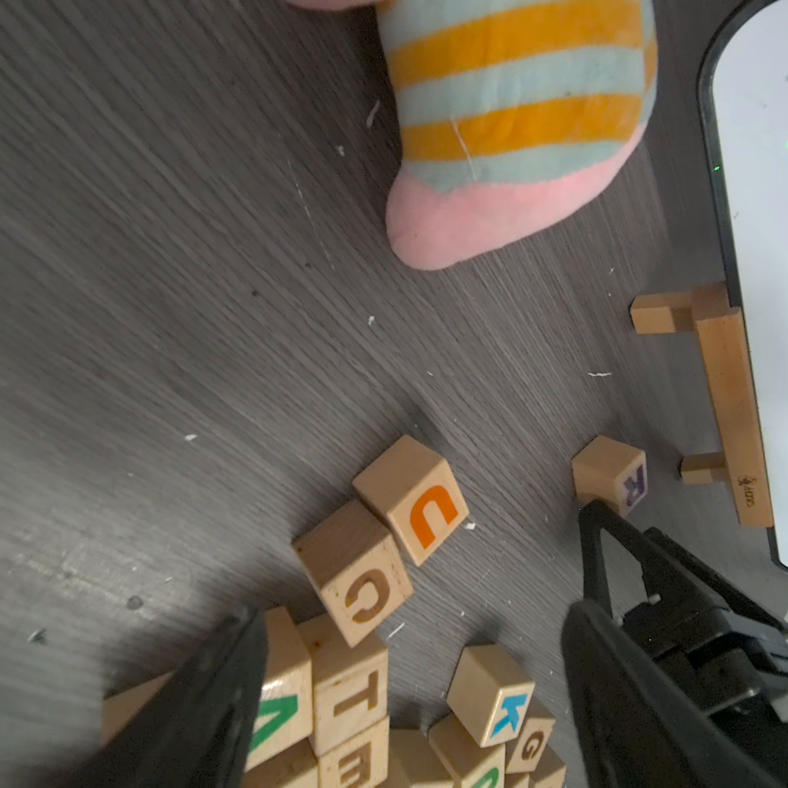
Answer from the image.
need width of the block at (410, 488)
Use centimetres. A rough figure will do.
Answer:
3
How far is the wooden easel at (664, 313) located from the pink plush toy at (523, 83), in centimetres? A rough figure will do.
Answer:
20
Please compare the wooden easel at (664, 313) and the block at (410, 488) and say which is nearer to the camera.
Answer:
block
Distance of the pink plush toy at (523, 83) from the lens, in centimetres? A rough figure will do.
Answer:
10
